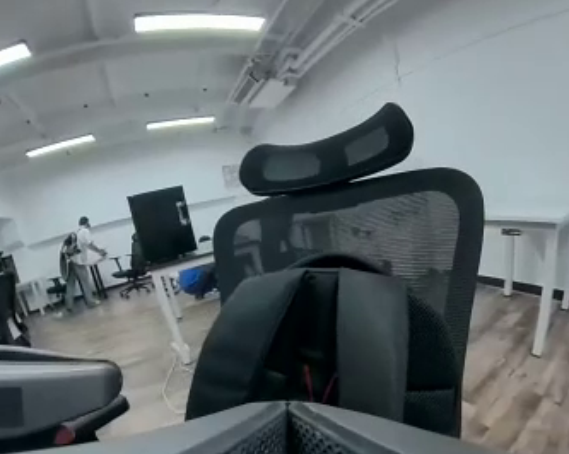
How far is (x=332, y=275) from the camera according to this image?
28.1cm

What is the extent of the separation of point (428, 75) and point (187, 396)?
3.366 metres

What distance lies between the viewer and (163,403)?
4.129ft

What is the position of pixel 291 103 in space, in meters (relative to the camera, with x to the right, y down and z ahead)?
(0.117, -2.253, 4.562)

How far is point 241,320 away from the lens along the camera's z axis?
0.264 m

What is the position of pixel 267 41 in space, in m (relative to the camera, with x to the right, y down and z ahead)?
(-0.249, -2.704, 3.440)

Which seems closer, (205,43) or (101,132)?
(205,43)

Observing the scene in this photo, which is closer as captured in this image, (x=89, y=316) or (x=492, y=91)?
(x=492, y=91)

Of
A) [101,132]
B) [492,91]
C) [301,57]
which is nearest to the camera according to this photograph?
[492,91]

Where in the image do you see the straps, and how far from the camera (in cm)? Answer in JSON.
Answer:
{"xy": [252, 333], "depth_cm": 25.3}

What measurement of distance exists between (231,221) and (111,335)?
2893 mm

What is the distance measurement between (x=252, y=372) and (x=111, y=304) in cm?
466.3

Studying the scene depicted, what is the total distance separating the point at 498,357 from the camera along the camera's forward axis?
1.048m

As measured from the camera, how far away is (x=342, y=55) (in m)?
3.244

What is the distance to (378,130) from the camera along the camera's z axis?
0.464 metres

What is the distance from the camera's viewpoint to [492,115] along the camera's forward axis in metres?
1.752

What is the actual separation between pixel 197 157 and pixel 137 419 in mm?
5277

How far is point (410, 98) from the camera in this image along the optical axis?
97.25 inches
